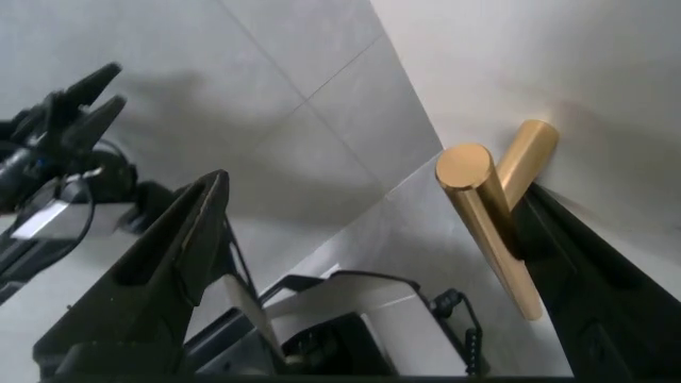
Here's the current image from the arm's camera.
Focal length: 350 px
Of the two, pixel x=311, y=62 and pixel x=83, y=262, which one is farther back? Comparing pixel x=311, y=62 with pixel x=83, y=262, the object at greater depth is pixel x=83, y=262.
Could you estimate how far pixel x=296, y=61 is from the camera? The depth at pixel x=296, y=61 is 58.3 centimetres.
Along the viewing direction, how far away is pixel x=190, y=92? Along the camera's viewing axis, pixel x=190, y=92 is 56.6 centimetres out.
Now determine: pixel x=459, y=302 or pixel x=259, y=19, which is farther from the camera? Between pixel x=459, y=302 and pixel x=259, y=19, the one lying at greater depth is pixel x=459, y=302.
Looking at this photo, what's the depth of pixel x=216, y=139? The estimated depth of pixel x=216, y=139 from the camera is 64.4 centimetres.
